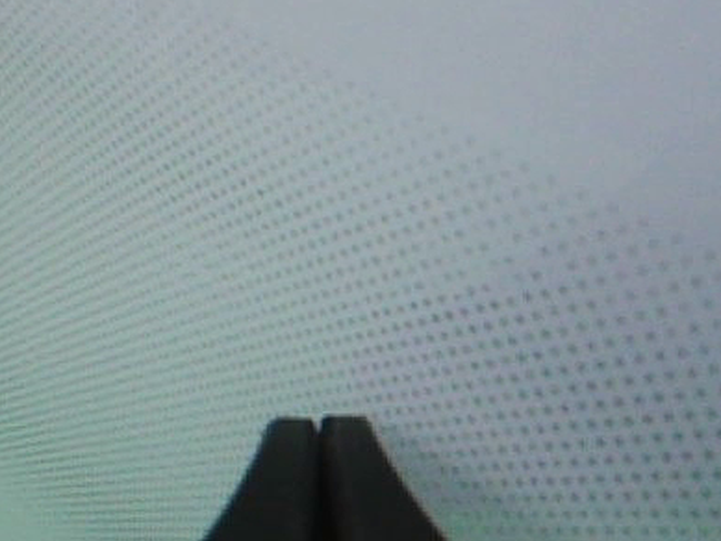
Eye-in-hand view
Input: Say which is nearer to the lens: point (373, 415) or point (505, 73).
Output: That would be point (505, 73).
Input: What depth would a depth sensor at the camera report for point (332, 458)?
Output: It's about 10 cm away.
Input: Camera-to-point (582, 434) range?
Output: That's 11 cm.
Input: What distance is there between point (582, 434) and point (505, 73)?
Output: Roughly 4 cm in a straight line.
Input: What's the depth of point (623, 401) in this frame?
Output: Roughly 11 cm from the viewpoint.
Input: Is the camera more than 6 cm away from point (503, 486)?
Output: Yes.
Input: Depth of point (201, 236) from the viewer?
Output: It's roughly 14 cm from the lens.
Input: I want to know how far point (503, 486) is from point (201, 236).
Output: Looks like 6 cm.
